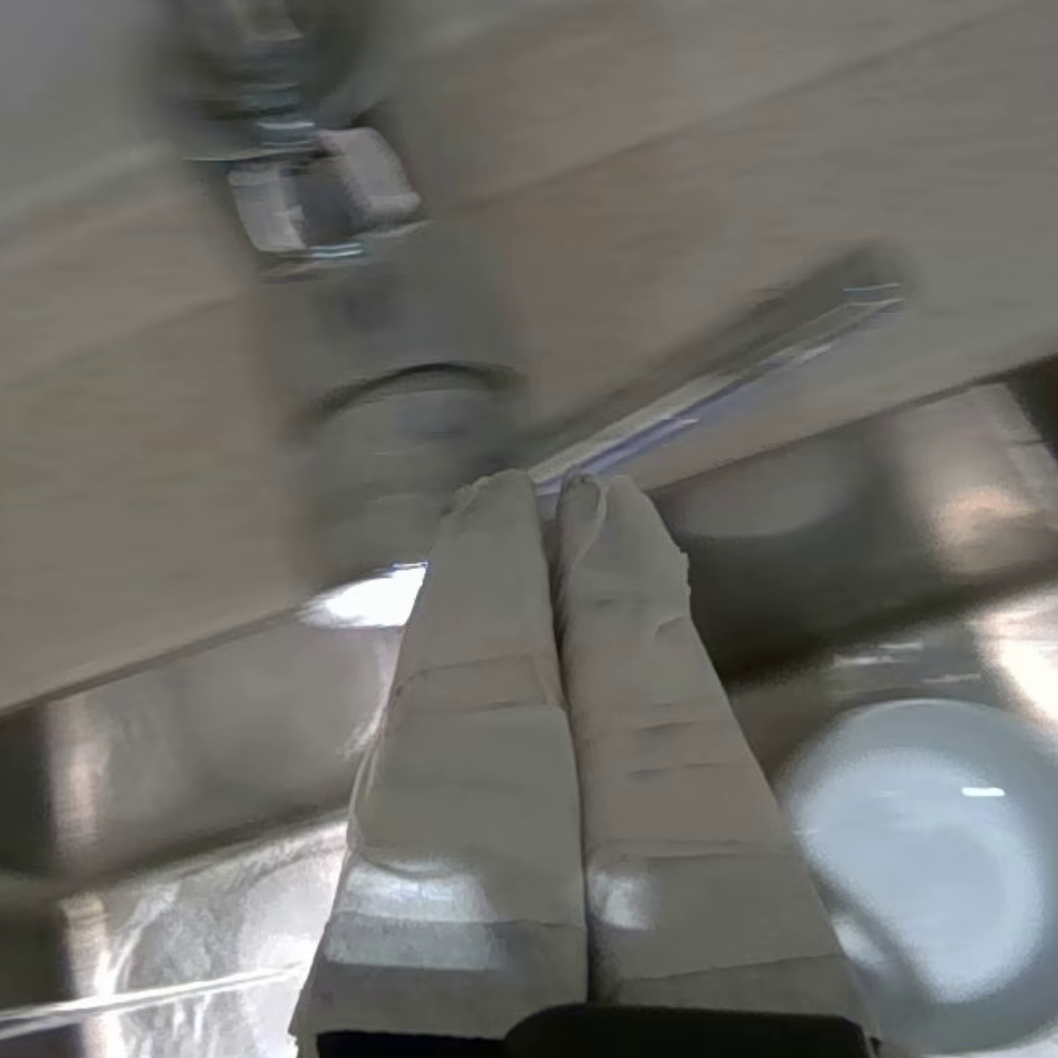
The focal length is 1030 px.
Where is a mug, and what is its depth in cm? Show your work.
Location: (946, 872)
Edge pixels: (889, 700), (1044, 1029)
Apparent size = √((1044 − 889)² + (1029 − 700)²) = 364 px
True size ≈ 12.4 cm
Distance from the camera = focal length × true size ÷ apparent size = 1030 × 12.4 ÷ 364 = 35.1 cm
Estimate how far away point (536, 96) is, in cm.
26.1
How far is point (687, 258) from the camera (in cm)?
26.1
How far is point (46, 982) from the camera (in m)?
0.414
